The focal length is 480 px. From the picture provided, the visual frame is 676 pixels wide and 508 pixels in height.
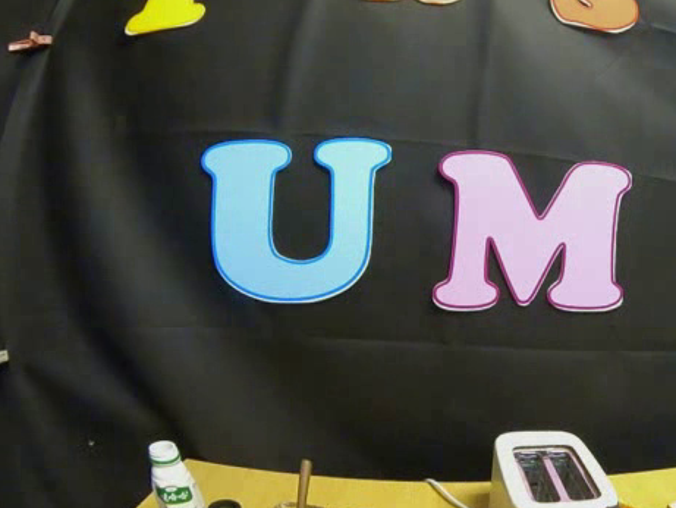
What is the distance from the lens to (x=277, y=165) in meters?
0.781

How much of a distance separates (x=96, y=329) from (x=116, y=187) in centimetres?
30.4

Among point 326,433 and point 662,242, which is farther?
point 326,433

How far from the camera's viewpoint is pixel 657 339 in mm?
705

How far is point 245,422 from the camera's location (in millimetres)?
831

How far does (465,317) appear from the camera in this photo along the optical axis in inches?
29.81

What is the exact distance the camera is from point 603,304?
0.719 m

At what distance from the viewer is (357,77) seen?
755mm

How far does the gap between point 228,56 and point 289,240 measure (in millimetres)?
400

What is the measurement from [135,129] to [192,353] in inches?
18.69

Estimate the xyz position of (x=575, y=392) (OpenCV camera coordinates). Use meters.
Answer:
(0.414, 0.283, 0.737)

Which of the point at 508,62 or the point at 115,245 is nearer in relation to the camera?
the point at 508,62

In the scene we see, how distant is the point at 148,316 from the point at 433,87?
2.201 ft

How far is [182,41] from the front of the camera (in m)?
0.791

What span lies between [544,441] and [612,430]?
35.5cm

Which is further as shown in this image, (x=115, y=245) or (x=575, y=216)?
(x=115, y=245)

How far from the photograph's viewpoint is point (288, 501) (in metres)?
0.667

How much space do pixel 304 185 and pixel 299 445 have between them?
1.710 feet

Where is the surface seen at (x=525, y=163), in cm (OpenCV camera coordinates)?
(29.8, -17.5, 72.6)

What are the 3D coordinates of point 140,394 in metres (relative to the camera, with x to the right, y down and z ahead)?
(-0.418, 0.288, 0.854)

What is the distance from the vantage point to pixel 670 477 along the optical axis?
21.14 inches
